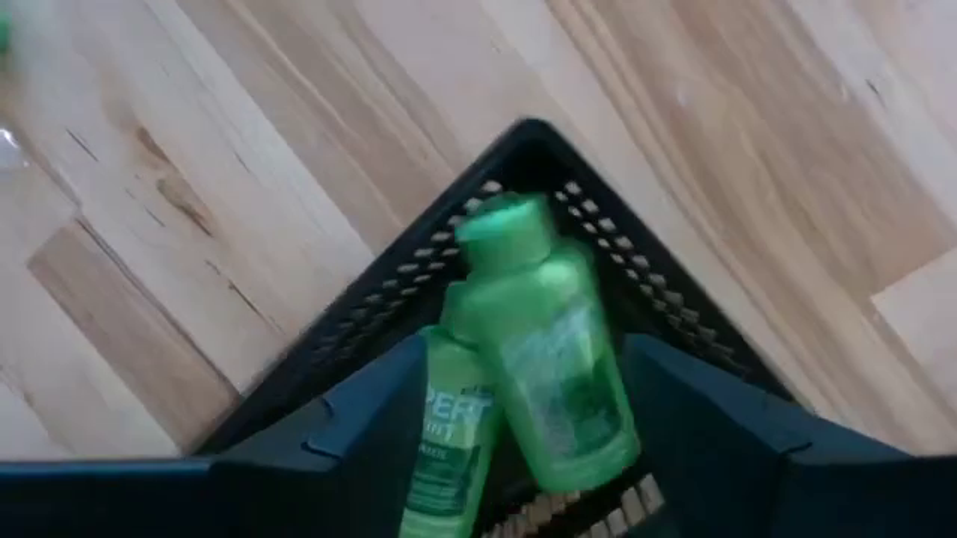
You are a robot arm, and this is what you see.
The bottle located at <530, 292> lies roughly 2.5cm from the fingertips.
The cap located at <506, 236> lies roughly 3.1cm from the fingertips.
